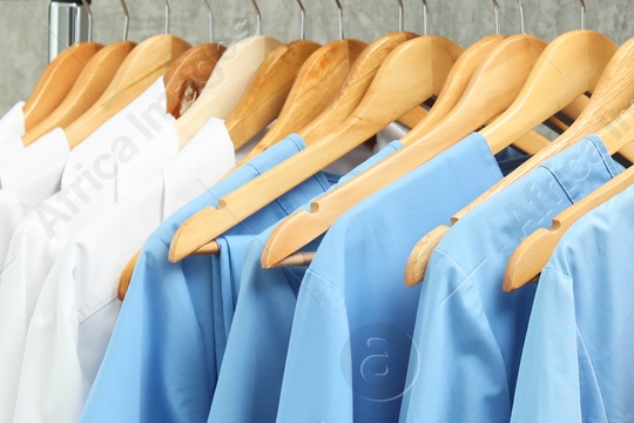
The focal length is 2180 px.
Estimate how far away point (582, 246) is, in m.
1.313
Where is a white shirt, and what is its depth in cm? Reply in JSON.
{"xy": [82, 350], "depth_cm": 145.3}
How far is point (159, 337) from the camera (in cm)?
143.2
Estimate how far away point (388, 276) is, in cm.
140.9
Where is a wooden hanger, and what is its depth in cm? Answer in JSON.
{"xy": [332, 142], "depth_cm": 152.0}
